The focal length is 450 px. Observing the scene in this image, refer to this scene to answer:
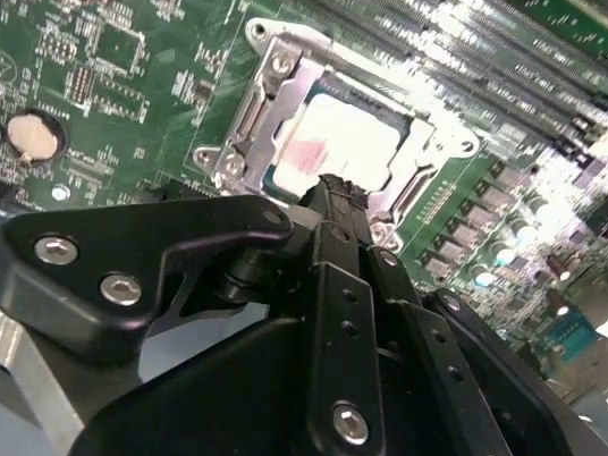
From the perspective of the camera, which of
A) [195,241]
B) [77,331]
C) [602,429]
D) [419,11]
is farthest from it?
[602,429]

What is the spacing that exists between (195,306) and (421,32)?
0.125 metres

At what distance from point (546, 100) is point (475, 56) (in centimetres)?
3.3

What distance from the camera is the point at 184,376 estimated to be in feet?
0.217

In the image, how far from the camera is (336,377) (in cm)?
6.9

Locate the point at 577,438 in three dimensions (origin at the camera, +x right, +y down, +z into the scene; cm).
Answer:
(5.2, 4.0, 8.5)

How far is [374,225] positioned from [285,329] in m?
0.121

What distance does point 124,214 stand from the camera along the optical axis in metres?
0.084

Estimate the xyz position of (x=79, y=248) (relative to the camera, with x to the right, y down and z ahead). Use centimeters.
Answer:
(-3.6, 0.3, 7.2)

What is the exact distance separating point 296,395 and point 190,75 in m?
0.141

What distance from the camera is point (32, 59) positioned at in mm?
172

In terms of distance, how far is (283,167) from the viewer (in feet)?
0.604

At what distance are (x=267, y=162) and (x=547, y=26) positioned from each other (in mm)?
113

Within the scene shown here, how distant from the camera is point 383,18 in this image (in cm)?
15.9

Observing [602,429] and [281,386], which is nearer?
[281,386]

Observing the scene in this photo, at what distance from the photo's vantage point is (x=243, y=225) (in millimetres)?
101

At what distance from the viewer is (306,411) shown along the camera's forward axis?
6.2 centimetres

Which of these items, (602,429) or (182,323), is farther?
(602,429)

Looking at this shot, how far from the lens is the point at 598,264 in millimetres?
213

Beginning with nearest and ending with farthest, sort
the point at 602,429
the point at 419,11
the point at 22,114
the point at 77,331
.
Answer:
the point at 77,331
the point at 419,11
the point at 22,114
the point at 602,429

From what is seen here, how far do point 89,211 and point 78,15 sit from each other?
0.120 m

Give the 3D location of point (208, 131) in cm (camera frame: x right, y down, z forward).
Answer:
(-3.9, -4.0, 18.5)
